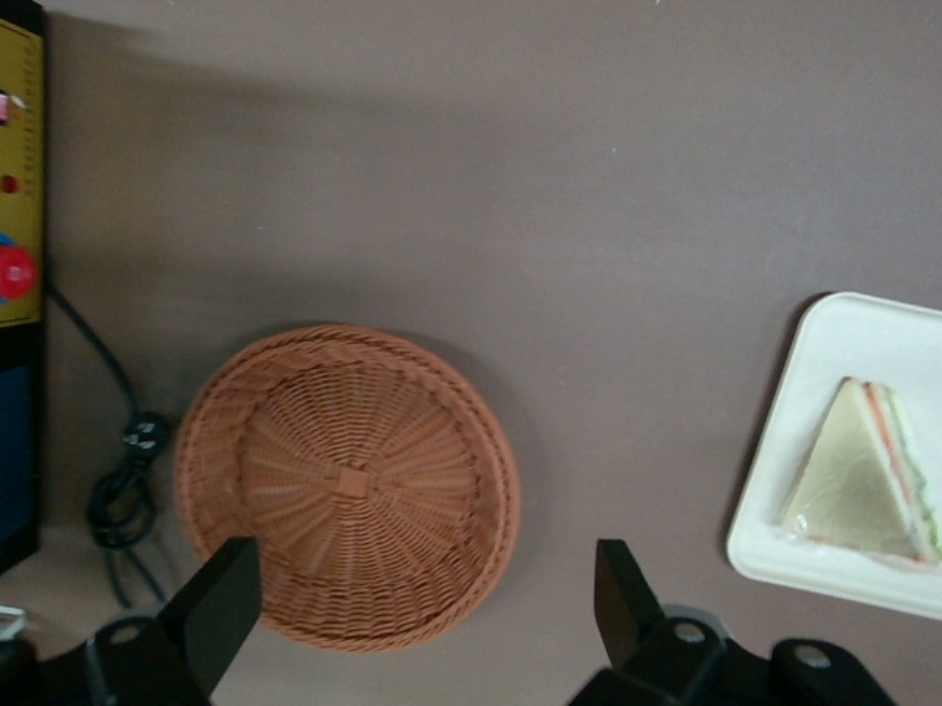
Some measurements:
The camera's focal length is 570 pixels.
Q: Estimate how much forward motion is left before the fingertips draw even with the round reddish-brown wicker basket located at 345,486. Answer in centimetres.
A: 33.5 centimetres.
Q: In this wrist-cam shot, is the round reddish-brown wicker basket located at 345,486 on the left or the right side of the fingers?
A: Left.
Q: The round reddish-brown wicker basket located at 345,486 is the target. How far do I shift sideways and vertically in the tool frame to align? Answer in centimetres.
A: Left by 10.3 centimetres, down by 11.7 centimetres.
